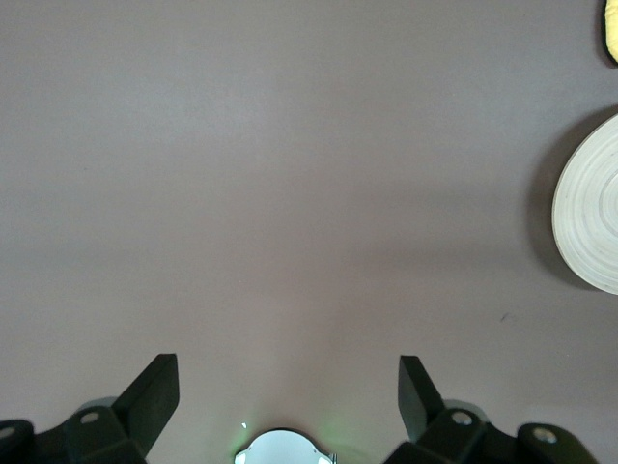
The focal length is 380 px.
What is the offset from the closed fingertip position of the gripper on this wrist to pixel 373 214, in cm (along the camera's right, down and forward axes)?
(11.0, -9.8, 44.5)

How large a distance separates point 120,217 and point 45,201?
5.13 inches

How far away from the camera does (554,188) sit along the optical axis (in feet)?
1.93

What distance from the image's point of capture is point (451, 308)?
64.3 centimetres

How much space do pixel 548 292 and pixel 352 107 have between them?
45.1 centimetres

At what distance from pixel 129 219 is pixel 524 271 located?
26.39 inches

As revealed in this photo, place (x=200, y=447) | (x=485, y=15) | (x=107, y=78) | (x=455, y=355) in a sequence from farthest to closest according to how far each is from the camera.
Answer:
(x=200, y=447) > (x=455, y=355) > (x=107, y=78) > (x=485, y=15)

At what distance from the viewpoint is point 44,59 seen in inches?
22.68

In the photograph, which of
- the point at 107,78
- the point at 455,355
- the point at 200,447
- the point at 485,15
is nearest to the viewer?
the point at 485,15

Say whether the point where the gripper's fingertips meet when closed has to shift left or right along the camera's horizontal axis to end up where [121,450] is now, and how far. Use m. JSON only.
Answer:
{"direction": "left", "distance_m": 0.033}

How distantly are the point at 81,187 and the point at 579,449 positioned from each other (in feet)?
2.32

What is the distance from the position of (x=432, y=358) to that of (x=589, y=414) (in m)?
0.31

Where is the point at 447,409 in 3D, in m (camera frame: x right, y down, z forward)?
(0.042, 0.053, 0.114)

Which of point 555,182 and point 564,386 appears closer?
point 555,182

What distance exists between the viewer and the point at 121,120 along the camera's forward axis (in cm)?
59.3

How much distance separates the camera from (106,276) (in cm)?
65.8

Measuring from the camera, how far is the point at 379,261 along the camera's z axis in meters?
0.63

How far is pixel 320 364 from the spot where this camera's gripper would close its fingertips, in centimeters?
54.4

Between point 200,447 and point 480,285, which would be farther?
point 200,447

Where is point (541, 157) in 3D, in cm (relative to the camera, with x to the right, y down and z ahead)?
(35.7, -12.3, 57.8)

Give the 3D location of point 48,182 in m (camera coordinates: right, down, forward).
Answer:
(-0.442, -0.090, 0.622)

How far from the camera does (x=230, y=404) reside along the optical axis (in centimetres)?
70.9

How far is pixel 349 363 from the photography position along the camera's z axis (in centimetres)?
67.6

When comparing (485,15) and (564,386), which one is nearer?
(485,15)

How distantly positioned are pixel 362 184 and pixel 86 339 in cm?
57.8

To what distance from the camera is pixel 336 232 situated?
61.9 cm

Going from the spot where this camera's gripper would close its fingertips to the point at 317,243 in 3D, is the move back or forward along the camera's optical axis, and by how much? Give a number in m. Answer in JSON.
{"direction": "forward", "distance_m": 0.461}
